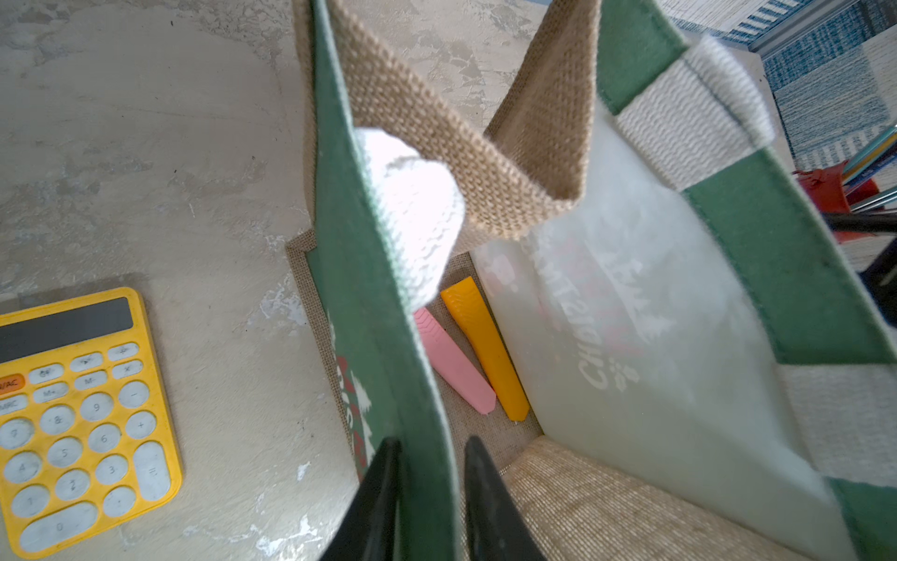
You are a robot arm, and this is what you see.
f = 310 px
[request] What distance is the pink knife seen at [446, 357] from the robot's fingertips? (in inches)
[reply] 7.5
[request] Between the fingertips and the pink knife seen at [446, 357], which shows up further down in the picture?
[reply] the fingertips
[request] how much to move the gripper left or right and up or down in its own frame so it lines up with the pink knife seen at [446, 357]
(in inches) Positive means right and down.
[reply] (0.5, 4.1)
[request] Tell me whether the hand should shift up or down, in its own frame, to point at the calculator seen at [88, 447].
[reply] down
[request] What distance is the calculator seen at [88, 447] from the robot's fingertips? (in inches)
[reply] 9.7
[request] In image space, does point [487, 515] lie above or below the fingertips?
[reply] below
